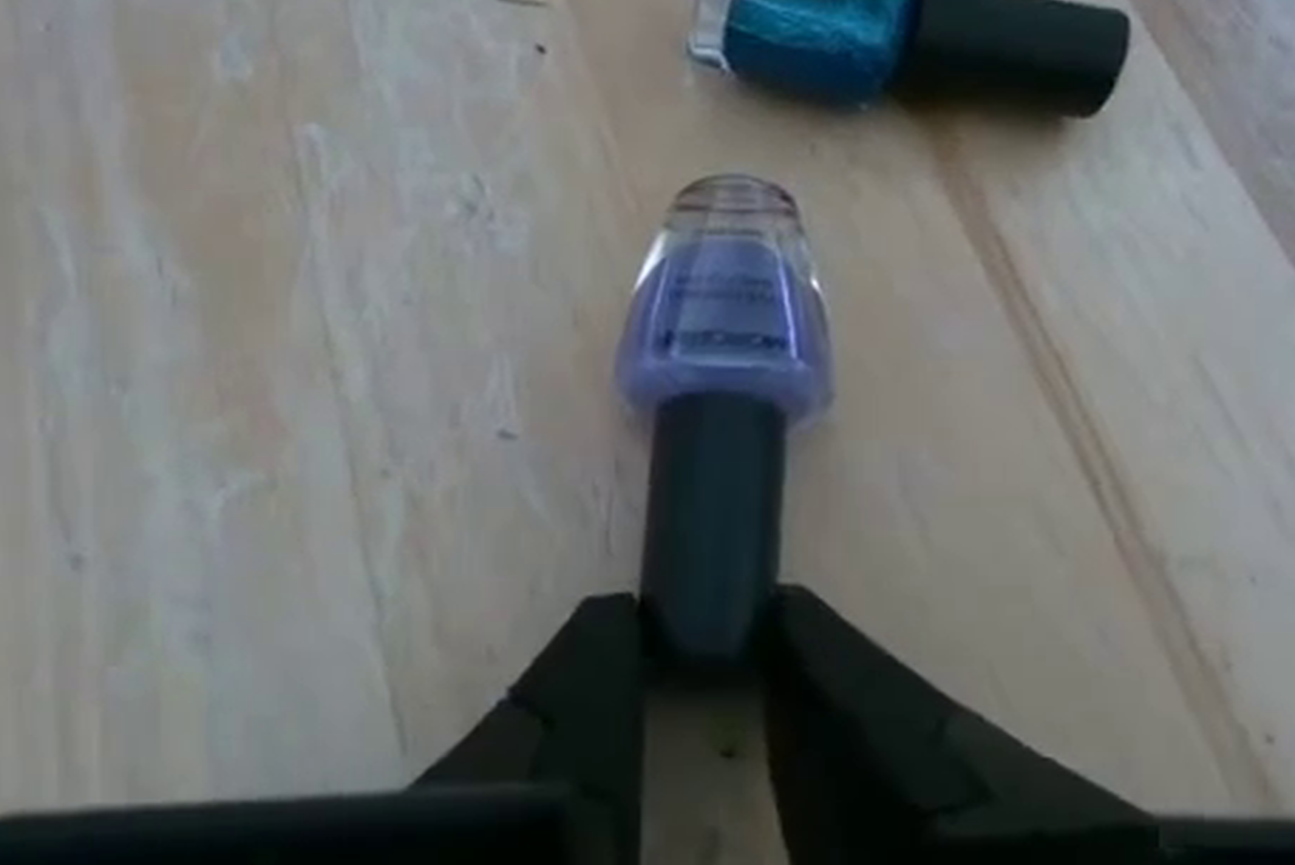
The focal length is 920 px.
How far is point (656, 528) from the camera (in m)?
0.101
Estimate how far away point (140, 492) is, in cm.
10.5
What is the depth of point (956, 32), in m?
0.126
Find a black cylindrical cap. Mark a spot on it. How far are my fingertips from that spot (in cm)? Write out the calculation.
Where the fingertips would meet: pixel (707, 621), depth ~ 11.0 cm
Black cylindrical cap: pixel (1021, 49), depth ~ 12.7 cm
Forward = object depth - fingertip depth = 12.7 - 11.0 = 1.7 cm
Right of the fingertips ~ 4.6 cm
Down from the fingertips ~ -7.6 cm
Straight-line distance = sqrt(forward**2 + right**2 + down**2) = sqrt(1.7**2 + 4.6**2 + (-7.6)**2) = 9.0 cm
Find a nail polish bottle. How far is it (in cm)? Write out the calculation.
Location: (826, 24)
Edge pixels: (696, 14), (1130, 35)
Apparent span = sqrt((1130 - 696)**2 + (35 - 14)**2) = 435 px
True span ~ 6.1 cm
Depth = focal length * true span / apparent span = 920 * 6.1 / 435 = 12.9 cm
